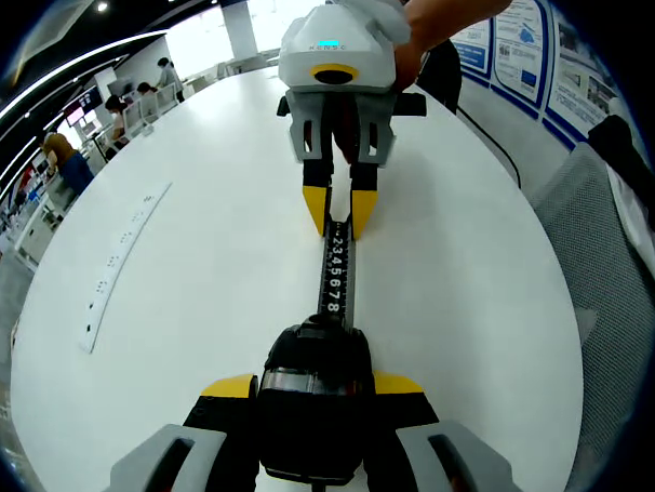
Could you estimate how far the black tape measure case at (315, 404) is from the camera? Tell me briefly. Answer: Along the camera's viewing axis, the black tape measure case at (315, 404) is 6.7 centimeters out.
depth from camera for pixel (499, 369)
Tell me briefly. Answer: Pixel (499, 369) is at a depth of 12.7 centimeters.
What's the extra depth of pixel (174, 131) beyond pixel (191, 311)? Tell me briefly. Answer: Pixel (174, 131) sits deeper in the scene than pixel (191, 311), by 35.4 centimeters.
Is pixel (462, 147) more in the foreground than pixel (231, 327)? Yes or no? Answer: no
